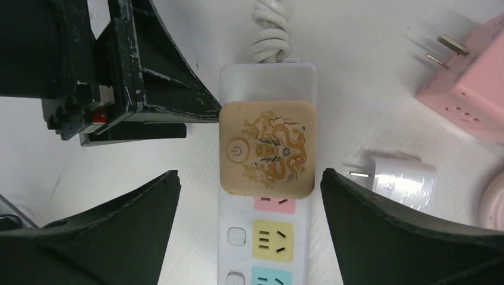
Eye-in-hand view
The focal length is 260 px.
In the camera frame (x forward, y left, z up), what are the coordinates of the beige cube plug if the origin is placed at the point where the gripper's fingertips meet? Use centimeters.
-0.5, -0.9, 2.5
